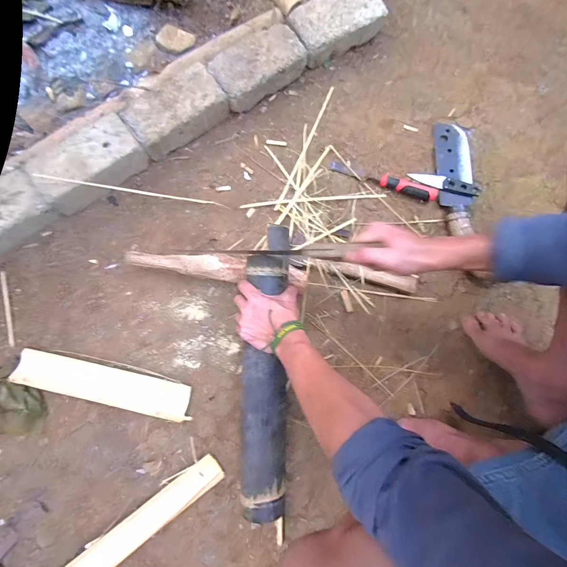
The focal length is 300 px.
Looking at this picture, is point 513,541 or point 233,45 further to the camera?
point 233,45

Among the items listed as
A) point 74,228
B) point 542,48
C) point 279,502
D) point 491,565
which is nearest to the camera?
point 491,565

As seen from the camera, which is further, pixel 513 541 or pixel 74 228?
pixel 74 228

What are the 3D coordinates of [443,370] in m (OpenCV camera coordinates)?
(0.324, 0.176, 0.613)

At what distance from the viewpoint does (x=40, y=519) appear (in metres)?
0.552

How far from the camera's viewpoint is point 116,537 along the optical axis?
1.780 ft

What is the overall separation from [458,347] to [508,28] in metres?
0.835

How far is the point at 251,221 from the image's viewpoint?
2.169 feet

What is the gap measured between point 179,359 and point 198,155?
17.79 inches

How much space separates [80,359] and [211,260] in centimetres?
32.6

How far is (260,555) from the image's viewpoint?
549mm

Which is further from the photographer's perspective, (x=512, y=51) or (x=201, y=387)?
(x=512, y=51)

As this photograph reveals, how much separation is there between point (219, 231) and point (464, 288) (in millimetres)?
540

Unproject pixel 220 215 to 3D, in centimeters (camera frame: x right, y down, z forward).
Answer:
(-14.0, -15.0, 66.6)

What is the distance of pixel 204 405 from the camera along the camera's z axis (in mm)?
597

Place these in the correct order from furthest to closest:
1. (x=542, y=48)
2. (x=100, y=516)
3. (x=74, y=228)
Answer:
(x=542, y=48) → (x=74, y=228) → (x=100, y=516)

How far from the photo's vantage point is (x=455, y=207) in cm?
66.0

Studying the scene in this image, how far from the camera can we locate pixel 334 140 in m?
0.700

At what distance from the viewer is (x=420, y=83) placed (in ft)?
2.397

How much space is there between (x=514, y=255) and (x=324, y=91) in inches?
23.30

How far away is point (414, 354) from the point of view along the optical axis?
0.621m

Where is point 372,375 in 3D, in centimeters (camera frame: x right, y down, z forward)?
(17.9, 18.7, 61.2)

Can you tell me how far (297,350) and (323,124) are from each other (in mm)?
547
